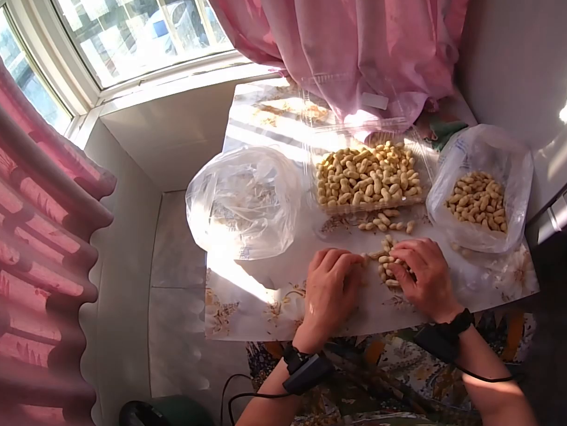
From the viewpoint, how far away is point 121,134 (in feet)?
3.04

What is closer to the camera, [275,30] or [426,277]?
[426,277]

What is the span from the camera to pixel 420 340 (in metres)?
0.34

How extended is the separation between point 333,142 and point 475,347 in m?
0.47

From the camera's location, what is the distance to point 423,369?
48.0 centimetres

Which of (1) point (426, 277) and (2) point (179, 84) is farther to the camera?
(2) point (179, 84)

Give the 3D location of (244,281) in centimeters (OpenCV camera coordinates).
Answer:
(-6.9, 11.8, 48.0)

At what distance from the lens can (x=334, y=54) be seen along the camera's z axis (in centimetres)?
57.4

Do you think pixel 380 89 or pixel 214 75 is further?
pixel 214 75

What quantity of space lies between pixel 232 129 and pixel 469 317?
619 millimetres

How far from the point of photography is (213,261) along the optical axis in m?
0.51

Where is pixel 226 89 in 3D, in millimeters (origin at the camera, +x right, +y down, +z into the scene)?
(-184, -368, 803)

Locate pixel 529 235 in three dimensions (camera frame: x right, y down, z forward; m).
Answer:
(0.457, 0.058, 0.391)

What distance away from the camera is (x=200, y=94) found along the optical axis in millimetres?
808

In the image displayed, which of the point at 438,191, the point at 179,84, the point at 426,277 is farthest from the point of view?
the point at 179,84

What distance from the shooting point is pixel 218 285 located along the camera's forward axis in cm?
48.7

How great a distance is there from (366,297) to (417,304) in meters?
0.08

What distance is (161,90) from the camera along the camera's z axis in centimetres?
79.1

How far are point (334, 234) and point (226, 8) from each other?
0.57 m

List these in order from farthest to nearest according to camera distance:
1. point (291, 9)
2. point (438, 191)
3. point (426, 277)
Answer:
point (291, 9)
point (438, 191)
point (426, 277)

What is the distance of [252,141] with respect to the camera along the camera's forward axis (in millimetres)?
612

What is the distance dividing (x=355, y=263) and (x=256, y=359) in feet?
0.95

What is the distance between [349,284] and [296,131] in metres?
0.36
